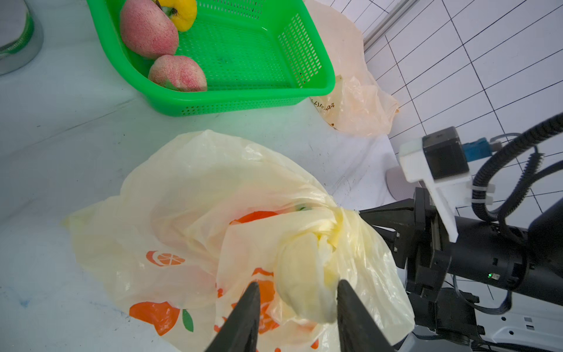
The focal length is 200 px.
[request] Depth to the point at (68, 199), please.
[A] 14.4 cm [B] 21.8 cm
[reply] B
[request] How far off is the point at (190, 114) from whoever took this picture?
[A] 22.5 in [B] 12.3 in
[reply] B
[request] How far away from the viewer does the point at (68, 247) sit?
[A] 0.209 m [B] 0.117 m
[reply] A
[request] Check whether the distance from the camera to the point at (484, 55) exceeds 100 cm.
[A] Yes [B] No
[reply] B
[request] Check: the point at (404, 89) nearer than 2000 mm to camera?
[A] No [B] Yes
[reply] B
